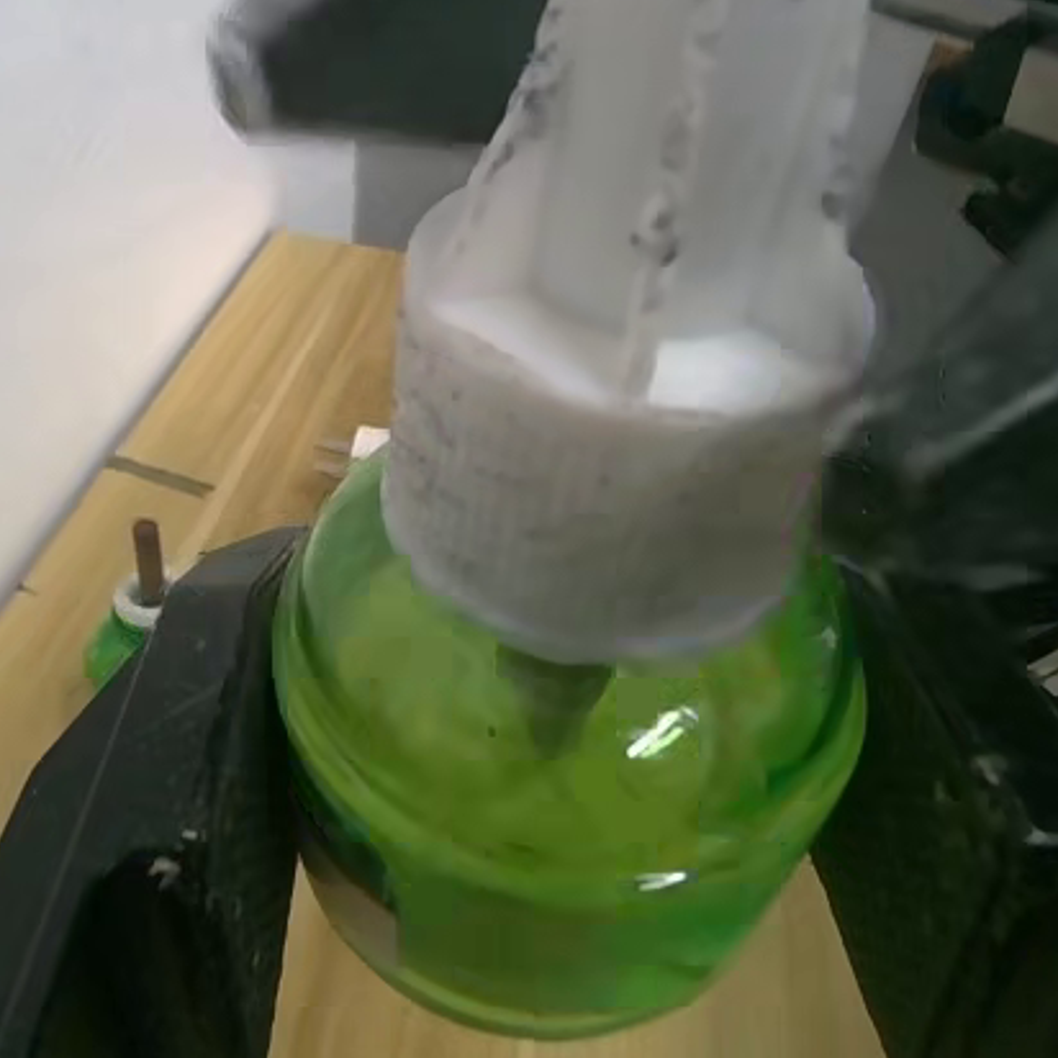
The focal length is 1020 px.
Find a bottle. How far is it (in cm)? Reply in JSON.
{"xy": [568, 756], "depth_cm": 6.0}
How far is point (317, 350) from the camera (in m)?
0.496
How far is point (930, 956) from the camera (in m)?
0.063
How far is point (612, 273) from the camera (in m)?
0.054
